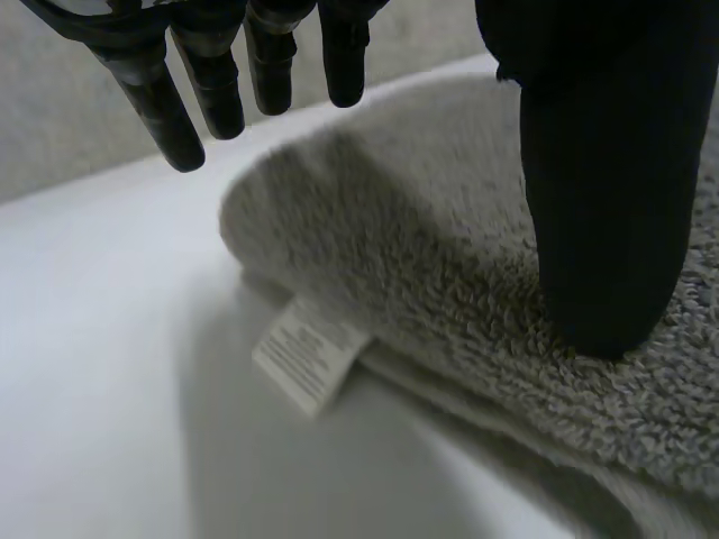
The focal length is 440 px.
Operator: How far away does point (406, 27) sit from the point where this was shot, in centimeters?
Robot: 66.9cm.
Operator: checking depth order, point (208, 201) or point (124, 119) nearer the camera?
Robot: Point (208, 201).
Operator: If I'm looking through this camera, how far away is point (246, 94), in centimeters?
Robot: 61.9cm.
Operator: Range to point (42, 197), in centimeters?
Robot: 55.1cm.
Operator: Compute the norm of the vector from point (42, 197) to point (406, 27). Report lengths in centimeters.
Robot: 56.0cm.
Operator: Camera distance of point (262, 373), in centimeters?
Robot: 33.4cm.
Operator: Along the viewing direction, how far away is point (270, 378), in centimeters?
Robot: 32.9cm.
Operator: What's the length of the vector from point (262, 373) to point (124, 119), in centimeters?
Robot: 43.7cm.
